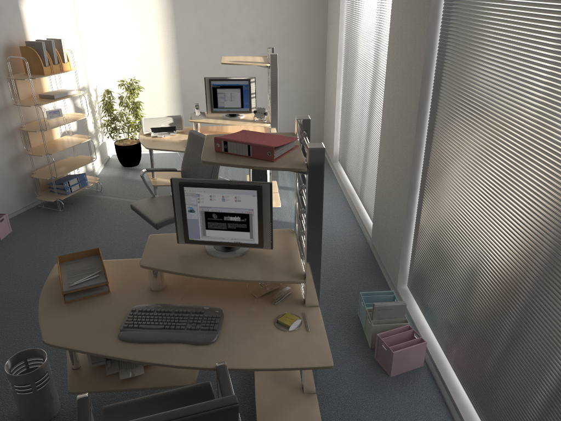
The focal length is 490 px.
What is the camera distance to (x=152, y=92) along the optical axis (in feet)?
21.3

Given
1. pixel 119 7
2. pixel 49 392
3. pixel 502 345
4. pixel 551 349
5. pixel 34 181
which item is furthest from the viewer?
pixel 119 7

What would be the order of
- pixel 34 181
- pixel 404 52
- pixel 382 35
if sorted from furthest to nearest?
pixel 34 181, pixel 382 35, pixel 404 52

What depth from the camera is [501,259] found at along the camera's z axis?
2.33 m

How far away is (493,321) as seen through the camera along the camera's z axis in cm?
242

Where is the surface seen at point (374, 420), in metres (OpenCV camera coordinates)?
(0.52, 1.17, 2.70)

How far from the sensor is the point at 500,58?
7.40 feet

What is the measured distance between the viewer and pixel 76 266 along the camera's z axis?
2.66 meters

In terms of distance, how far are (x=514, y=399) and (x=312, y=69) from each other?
5.13m

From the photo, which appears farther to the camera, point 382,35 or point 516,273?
point 382,35

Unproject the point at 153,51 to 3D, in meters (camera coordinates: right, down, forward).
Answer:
(-1.64, -2.05, 6.27)

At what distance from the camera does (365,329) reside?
11.0ft

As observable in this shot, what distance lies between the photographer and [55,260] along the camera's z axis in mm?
4253

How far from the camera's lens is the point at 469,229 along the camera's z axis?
2.64 metres

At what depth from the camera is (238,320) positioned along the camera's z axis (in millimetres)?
2344

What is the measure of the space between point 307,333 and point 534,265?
3.37 feet

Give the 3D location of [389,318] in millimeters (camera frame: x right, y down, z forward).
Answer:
(718, 711, 3192)

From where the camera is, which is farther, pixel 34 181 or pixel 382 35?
pixel 34 181

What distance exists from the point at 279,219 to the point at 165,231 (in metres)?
1.13

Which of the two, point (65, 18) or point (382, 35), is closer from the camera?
point (382, 35)

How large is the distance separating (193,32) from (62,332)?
485cm

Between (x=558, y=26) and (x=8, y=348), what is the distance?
358cm

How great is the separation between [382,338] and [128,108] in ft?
14.8
